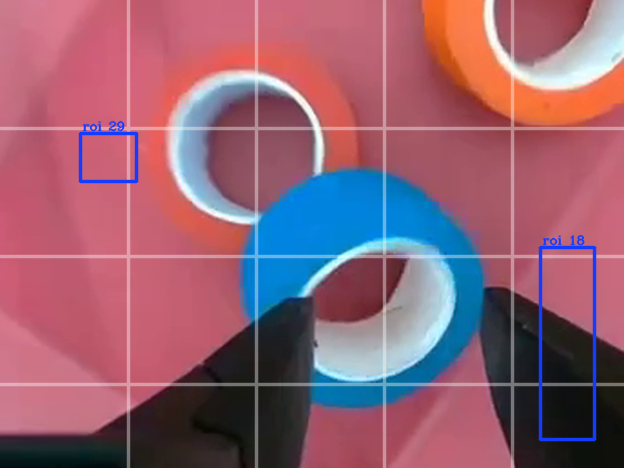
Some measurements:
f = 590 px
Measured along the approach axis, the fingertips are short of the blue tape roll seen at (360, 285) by 7 cm.
